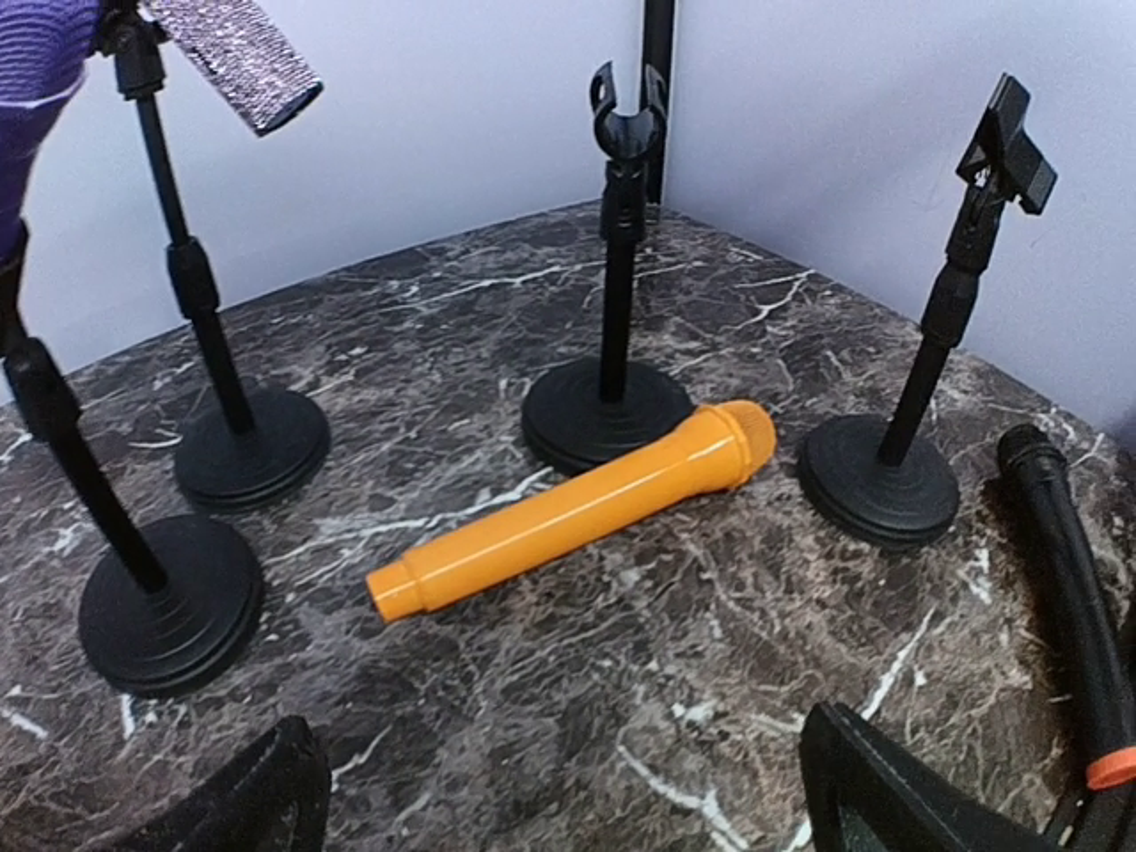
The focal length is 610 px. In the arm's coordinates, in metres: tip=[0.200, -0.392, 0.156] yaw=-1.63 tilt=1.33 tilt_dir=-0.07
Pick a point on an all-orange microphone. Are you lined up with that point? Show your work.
All-orange microphone: pixel (577, 506)
Going straight down, the gripper lands: below the image
Gap right in the image ≈ 0.011 m
Gap up in the image ≈ 0.171 m
Image right, in the arm's axes = (cos(yaw), sin(yaw)) = (cos(-1.63), sin(-1.63)) = (-0.059, -0.998)
Image up, in the arm's axes = (-sin(yaw), cos(yaw)) = (0.998, -0.059)
Move = gap right · image right + gap up · image up = 0.011 · (-0.059, -0.998) + 0.171 · (0.998, -0.059) = (0.170, -0.021) m
New position = tip + move = (0.200, -0.392) + (0.170, -0.021) = (0.370, -0.413) m
Length of the move = √(0.170² + (-0.021)²) = 0.171 m
Lined up (within 0.02 m)? 0.171 ≥ 0.02, so no
